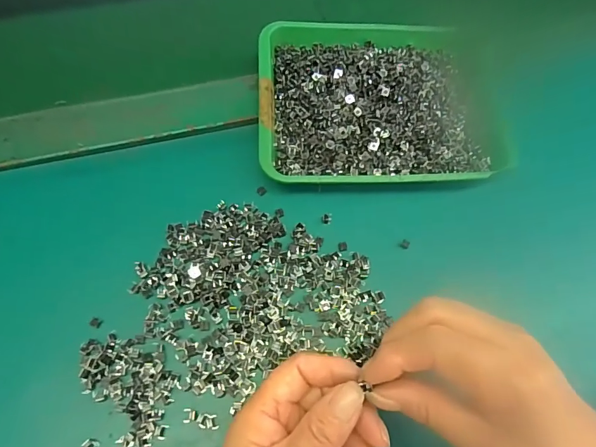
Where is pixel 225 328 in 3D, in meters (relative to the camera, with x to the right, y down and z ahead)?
(-0.052, 0.075, 0.286)

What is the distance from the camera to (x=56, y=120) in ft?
1.18

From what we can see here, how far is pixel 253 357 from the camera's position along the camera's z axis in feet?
0.91

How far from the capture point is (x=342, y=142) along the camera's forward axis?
1.127 feet

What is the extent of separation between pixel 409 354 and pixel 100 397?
20.2 cm

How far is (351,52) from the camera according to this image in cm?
38.4

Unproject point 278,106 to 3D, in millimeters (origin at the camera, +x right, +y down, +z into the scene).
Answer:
(-17, -105, 366)

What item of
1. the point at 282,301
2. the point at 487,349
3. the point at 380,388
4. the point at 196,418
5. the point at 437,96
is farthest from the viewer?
the point at 437,96

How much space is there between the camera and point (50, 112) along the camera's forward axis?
1.163 ft

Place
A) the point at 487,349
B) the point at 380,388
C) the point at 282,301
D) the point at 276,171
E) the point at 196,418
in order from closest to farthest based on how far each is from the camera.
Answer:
1. the point at 487,349
2. the point at 380,388
3. the point at 196,418
4. the point at 282,301
5. the point at 276,171

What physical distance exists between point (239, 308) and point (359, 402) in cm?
12.1

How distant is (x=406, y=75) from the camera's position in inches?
14.70

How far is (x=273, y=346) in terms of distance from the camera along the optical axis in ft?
0.92

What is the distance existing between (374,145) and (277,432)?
23.7cm

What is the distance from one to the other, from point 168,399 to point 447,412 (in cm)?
17.4

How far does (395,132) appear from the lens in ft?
1.16

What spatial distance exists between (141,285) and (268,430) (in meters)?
0.15

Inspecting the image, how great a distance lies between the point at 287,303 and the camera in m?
0.30

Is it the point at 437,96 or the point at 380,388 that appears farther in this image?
the point at 437,96

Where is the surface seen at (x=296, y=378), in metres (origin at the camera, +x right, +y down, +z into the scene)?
(-0.001, 0.084, 0.218)

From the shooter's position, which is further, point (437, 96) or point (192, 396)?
point (437, 96)

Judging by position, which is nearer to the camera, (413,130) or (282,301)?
(282,301)

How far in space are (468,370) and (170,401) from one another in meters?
0.19
